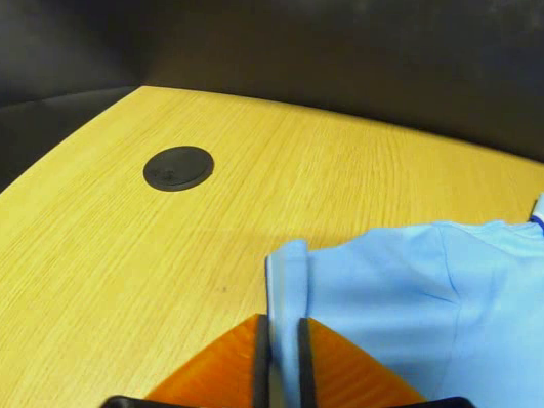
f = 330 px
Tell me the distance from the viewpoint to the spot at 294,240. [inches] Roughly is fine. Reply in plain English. It's roughly 7in from the lens.
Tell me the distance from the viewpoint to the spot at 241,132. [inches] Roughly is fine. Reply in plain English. It's roughly 10in from the lens.
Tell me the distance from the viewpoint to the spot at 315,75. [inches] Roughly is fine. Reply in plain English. It's roughly 10in from the lens.
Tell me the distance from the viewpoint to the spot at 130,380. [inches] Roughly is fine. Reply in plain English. It's roughly 4in from the lens.
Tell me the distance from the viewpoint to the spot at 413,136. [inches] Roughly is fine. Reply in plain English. It's roughly 10in from the lens.
